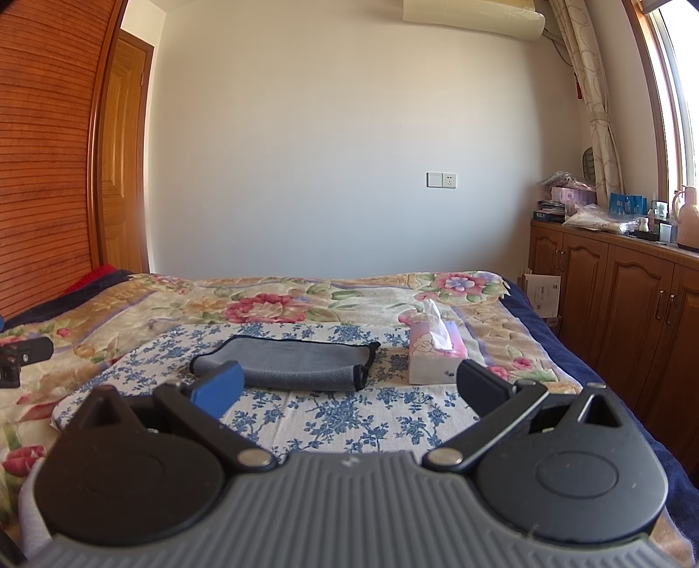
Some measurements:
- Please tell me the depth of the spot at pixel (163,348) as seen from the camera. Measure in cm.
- About 61.5 centimetres
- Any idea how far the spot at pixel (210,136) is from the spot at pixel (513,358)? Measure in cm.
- About 203.8 centimetres
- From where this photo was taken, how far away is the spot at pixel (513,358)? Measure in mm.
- About 613 millimetres
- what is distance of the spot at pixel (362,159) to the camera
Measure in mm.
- About 1783 millimetres
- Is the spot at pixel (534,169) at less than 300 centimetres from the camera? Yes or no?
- Yes
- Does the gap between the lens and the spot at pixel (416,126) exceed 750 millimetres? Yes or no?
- Yes
